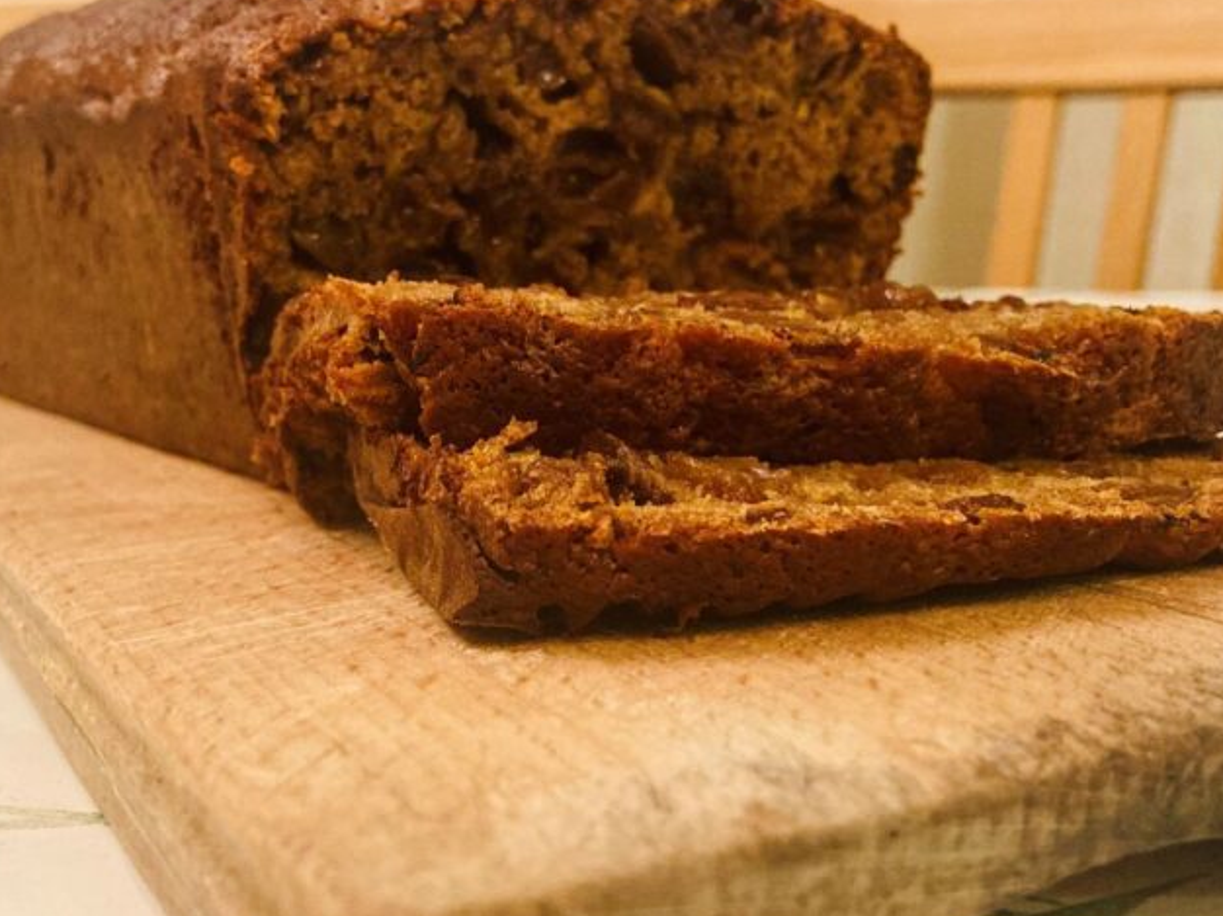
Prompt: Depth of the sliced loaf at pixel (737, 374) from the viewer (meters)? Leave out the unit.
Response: 0.295

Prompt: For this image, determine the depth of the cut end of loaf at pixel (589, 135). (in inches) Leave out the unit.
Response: 14.3

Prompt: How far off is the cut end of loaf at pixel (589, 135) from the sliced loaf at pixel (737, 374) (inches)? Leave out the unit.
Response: 3.1

